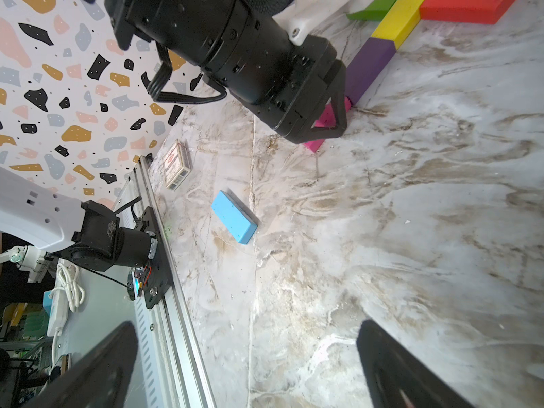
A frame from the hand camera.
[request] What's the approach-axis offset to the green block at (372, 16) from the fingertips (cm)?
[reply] 25.7 centimeters ahead.
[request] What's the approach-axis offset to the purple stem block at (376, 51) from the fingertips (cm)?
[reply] 20.8 centimeters ahead.
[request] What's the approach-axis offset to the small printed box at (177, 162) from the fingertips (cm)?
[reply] 37.0 centimeters ahead.
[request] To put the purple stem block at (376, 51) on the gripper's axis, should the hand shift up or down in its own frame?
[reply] Move the gripper up.
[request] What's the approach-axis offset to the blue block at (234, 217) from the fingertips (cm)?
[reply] 19.6 centimeters ahead.
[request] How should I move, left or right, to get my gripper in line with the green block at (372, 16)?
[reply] Right!
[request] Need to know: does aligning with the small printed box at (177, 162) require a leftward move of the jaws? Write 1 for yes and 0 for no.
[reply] 1
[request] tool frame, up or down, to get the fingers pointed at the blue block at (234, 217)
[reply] In the gripper frame, pointing straight at the blue block at (234, 217) requires the gripper to move down.
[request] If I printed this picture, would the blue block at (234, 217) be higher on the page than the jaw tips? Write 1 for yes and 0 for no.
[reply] 1.
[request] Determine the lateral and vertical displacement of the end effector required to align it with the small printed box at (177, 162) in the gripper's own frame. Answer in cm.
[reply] You'd move 14.3 centimeters to the left and 4.7 centimeters down.
